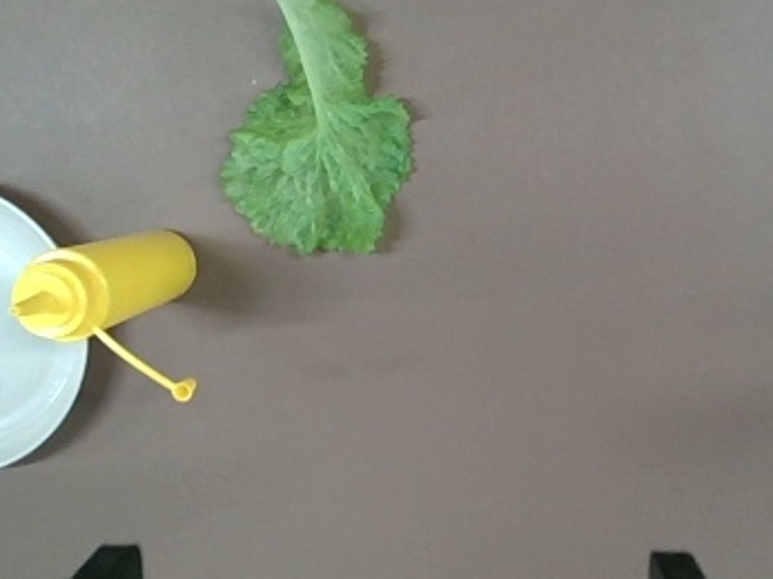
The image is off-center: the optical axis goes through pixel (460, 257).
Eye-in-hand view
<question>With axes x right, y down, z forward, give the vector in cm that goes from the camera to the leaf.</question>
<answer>-8.9, -5.9, 54.1</answer>
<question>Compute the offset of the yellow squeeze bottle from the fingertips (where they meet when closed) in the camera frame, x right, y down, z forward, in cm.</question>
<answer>-17.6, -4.3, 25.5</answer>
